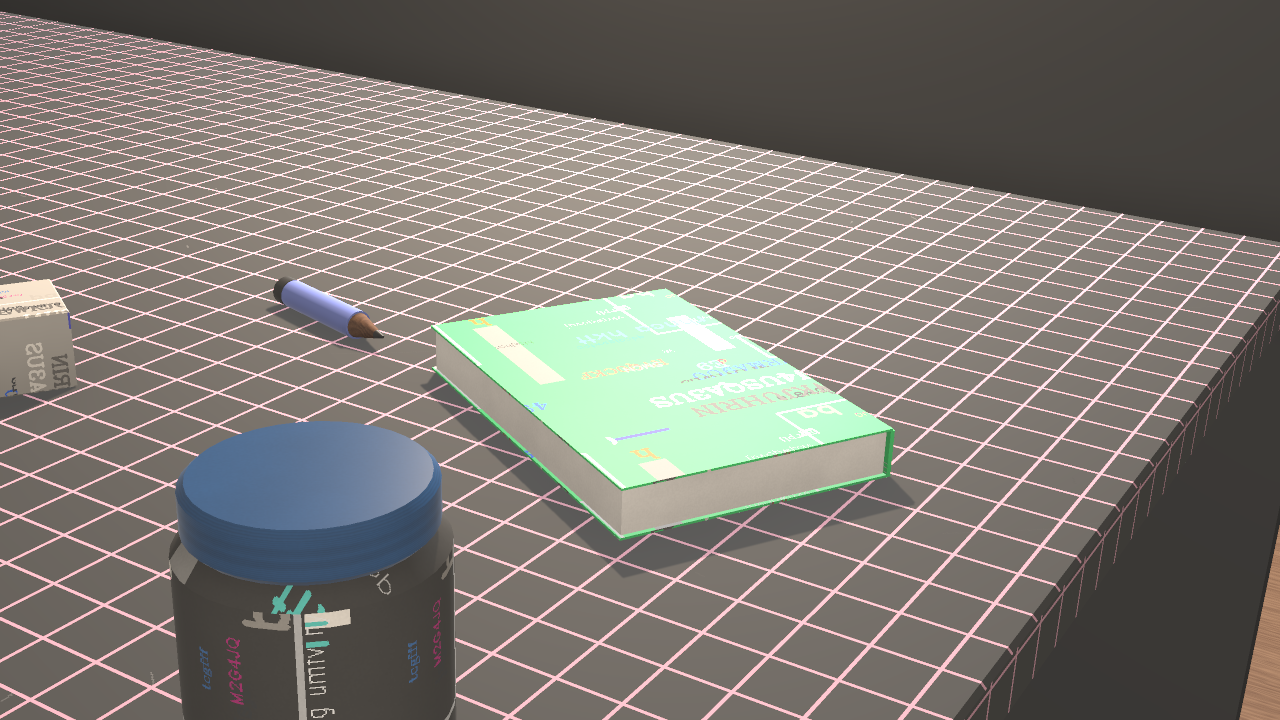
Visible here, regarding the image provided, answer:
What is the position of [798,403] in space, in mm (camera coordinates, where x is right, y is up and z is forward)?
(66, -18, 659)

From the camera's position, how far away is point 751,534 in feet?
1.961

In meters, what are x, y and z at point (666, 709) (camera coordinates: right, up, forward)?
(0.008, -0.108, 0.491)

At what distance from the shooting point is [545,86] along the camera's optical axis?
1.218 meters

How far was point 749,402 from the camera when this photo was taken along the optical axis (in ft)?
2.161

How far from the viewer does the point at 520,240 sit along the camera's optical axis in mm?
920

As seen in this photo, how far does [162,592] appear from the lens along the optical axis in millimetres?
545

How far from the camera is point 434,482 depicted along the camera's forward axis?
1.320ft

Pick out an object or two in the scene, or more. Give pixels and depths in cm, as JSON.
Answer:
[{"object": "marker", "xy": [325, 309], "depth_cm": 77.4}]

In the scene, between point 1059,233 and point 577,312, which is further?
point 1059,233

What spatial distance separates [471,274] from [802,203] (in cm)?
25.0

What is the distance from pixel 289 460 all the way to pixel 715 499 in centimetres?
23.4

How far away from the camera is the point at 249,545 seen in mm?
375

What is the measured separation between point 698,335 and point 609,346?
44mm

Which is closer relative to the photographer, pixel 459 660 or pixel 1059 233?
pixel 459 660

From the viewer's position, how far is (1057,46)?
1000 millimetres

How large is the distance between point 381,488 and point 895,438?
0.335 meters

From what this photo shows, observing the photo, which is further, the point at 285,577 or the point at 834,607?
the point at 834,607
